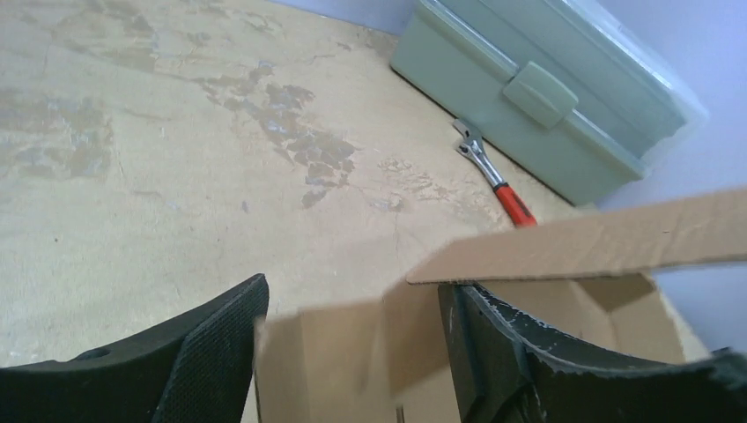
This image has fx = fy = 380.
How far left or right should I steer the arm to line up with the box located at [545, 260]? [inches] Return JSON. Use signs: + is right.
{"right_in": 2.5}
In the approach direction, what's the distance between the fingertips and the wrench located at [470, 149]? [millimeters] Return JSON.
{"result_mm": 350}
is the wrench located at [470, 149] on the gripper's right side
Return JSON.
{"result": true}
